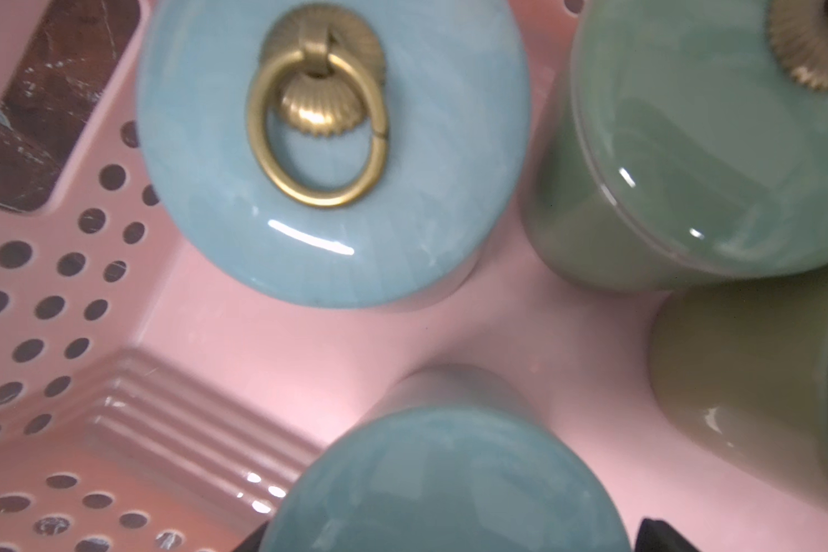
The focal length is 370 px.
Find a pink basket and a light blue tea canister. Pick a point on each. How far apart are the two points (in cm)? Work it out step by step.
Pink basket: pixel (141, 447), depth ~ 15.9 cm
Light blue tea canister: pixel (333, 124), depth ~ 6.5 cm
Difference across the image ~ 14.0 cm
Depth difference = 15.9 - 6.5 = 9.4 cm
Straight-line distance = sqrt(difference across the image**2 + depth difference**2) = sqrt(14.0**2 + 9.4**2) = 16.9 cm
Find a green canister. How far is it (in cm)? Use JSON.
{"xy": [740, 133], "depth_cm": 7.1}
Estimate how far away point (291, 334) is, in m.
0.159
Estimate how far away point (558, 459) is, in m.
0.075
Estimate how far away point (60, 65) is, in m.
0.159
